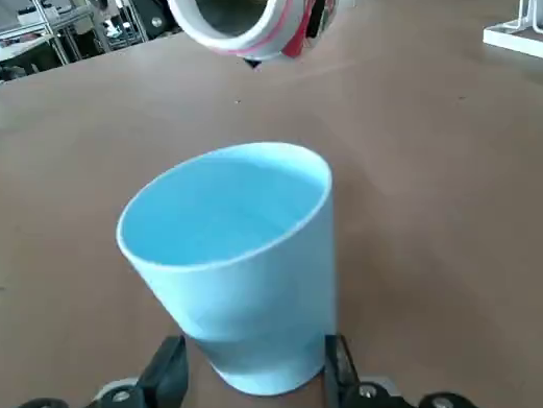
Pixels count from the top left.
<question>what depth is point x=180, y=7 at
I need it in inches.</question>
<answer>6.7 in</answer>
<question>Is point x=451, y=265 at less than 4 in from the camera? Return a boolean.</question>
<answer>false</answer>
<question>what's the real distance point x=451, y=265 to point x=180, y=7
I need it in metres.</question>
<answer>0.173 m</answer>
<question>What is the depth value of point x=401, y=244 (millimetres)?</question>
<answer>220 mm</answer>
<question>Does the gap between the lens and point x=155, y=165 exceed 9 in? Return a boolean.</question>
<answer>true</answer>
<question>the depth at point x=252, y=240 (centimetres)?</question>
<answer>18.3 cm</answer>
